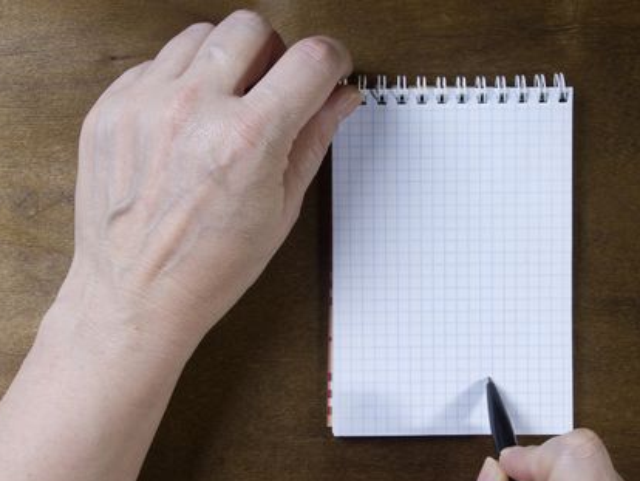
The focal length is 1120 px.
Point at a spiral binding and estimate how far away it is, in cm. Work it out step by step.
Position in the image: (462, 90)
Opposite edges: (342, 84), (569, 90)
Span in pixels = sqrt((569 - 342)**2 + (90 - 84)**2) = 227 px
True span ~ 9.7 cm
Depth = focal length * true span / span in pixels = 1120 * 9.7 / 227 = 47.9 cm
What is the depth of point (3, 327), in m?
0.48
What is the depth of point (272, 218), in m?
0.44
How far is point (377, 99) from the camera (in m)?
0.48
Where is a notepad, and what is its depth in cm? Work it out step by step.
Position in the image: (452, 259)
Opposite edges: (436, 432), (464, 79)
Span in pixels = sqrt((464 - 436)**2 + (432 - 79)**2) = 354 px
True span ~ 15.1 cm
Depth = focal length * true span / span in pixels = 1120 * 15.1 / 354 = 47.8 cm
